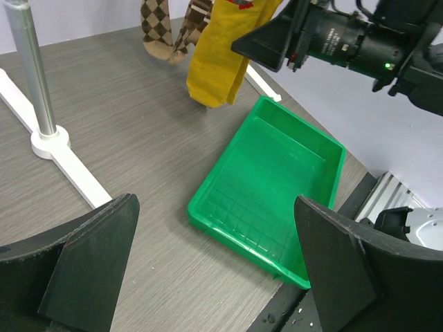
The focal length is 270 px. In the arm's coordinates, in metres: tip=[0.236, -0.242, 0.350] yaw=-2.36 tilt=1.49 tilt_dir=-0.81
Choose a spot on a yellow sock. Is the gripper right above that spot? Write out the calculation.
Yellow sock: at (225, 51)
Going straight down, the gripper lands at: (150, 299)
Gap right in the picture ≈ 0.043 m
Gap up in the picture ≈ 0.313 m
Picture right, in the arm's axes = (cos(yaw), sin(yaw)) = (cos(-2.36), sin(-2.36)) = (-0.710, -0.704)
Picture up, in the arm's axes = (-sin(yaw), cos(yaw)) = (0.704, -0.710)
Move = gap right * picture right + gap up * picture up = 0.043 * (-0.710, -0.704) + 0.313 * (0.704, -0.710) = (0.190, -0.253) m
Goal = tip + move = (0.236, -0.242) + (0.190, -0.253) = (0.426, -0.495) m
Length of the move = sqrt(0.190^2 + (-0.253)^2) = 0.316 m
Lined up (within 0.02 m)? 0.316 >= 0.02, so no
